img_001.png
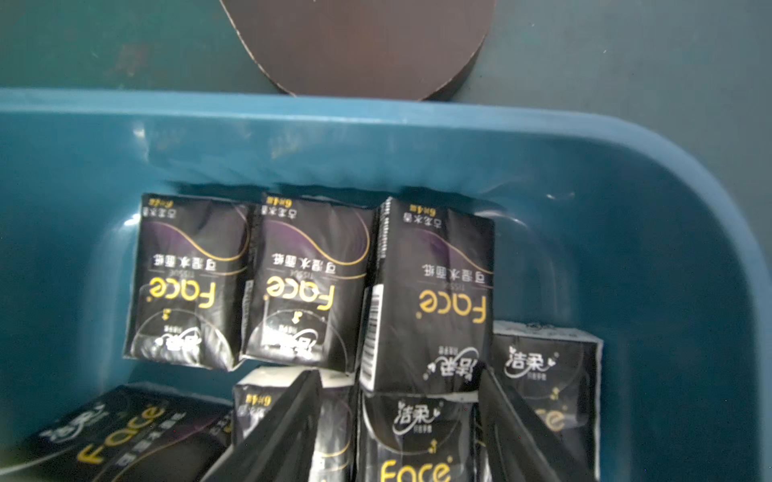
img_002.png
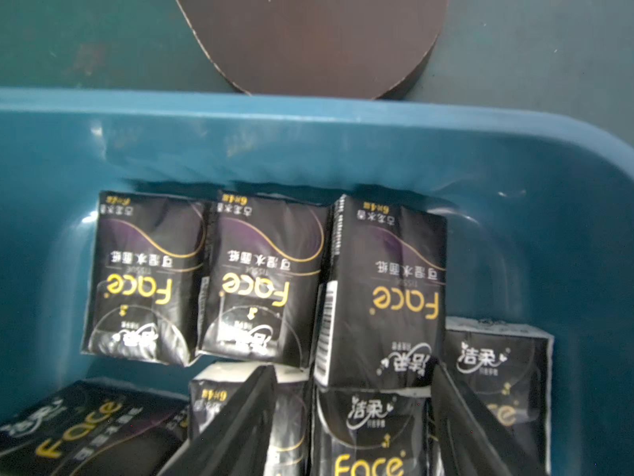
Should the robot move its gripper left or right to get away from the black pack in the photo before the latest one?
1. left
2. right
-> 2. right
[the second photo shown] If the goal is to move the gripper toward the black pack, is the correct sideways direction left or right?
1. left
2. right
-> 1. left
